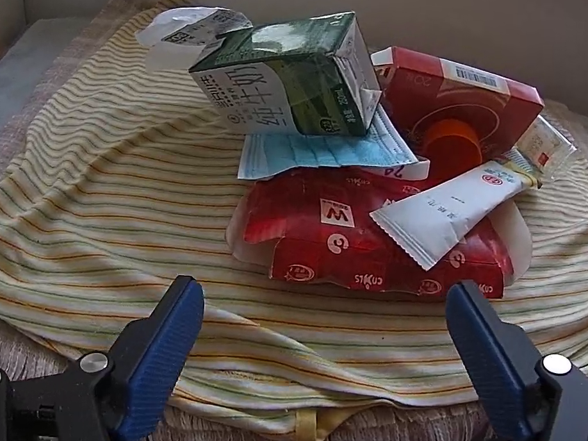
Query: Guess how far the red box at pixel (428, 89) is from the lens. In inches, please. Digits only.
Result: 10.5
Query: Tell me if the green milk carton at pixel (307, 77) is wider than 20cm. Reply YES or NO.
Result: NO
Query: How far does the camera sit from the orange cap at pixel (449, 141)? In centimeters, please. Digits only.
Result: 27.0
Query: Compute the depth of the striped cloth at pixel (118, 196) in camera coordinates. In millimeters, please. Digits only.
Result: 217
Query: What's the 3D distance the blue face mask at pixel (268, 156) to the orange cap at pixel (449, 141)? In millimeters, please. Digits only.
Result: 131
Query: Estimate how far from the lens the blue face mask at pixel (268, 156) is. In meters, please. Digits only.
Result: 0.221
